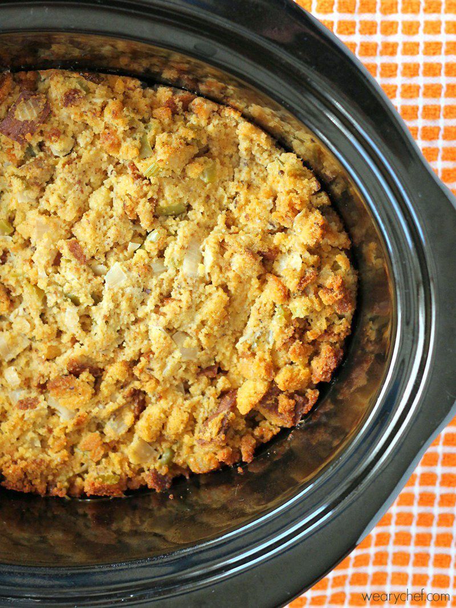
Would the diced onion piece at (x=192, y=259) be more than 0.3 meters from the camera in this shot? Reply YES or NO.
YES
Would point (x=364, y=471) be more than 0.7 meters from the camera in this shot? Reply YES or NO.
NO
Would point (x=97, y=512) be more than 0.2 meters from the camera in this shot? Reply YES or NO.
YES
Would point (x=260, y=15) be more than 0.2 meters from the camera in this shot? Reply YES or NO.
YES
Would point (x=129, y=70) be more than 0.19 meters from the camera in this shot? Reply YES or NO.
YES
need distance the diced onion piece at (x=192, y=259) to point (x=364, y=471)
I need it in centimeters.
12.1
